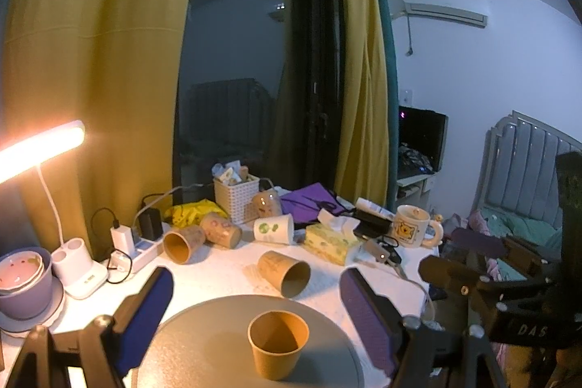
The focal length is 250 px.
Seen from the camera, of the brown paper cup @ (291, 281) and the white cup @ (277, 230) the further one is the white cup.
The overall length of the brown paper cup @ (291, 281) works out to 10 cm.
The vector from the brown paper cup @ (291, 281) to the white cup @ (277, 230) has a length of 14 cm.
